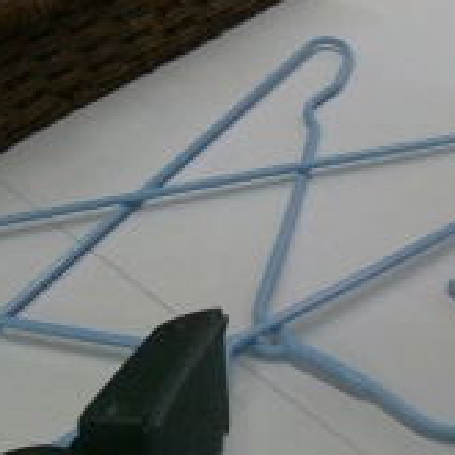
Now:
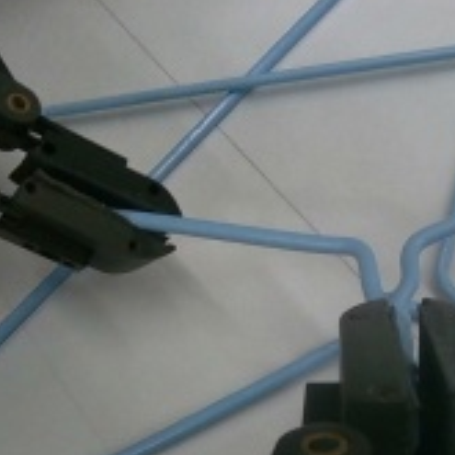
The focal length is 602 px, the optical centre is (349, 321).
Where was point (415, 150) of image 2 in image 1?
[240, 240]
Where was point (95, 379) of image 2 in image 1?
out of view
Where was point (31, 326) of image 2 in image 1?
out of view
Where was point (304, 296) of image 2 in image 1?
hidden
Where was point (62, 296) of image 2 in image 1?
out of view
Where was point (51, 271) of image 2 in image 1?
out of view
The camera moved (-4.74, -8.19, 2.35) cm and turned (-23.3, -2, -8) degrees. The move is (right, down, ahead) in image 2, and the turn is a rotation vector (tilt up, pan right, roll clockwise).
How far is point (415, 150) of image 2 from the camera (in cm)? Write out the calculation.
In image 1: (240, 240)
Lens distortion: small
With the camera's turn undone = (240, 240) rotated by (23.3, 2, 8) degrees = (279, -54)
Shift in y = -54 - 150 = -204 px
Pixels from centre = -54 - 321 = -375 px
Depth = (focal length × move down - pixels from centre × move ahead) / shift = (602 × (-8.19) - (-375) × 2.35) / (-204) = (-4930.38 - (-881.25)) / (-204) = -4049.13 / (-204) = 19.8 cm
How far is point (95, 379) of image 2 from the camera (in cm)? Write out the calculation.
In image 1: out of view, so can't triangulate
Depth by eye ≈ 18.5 cm
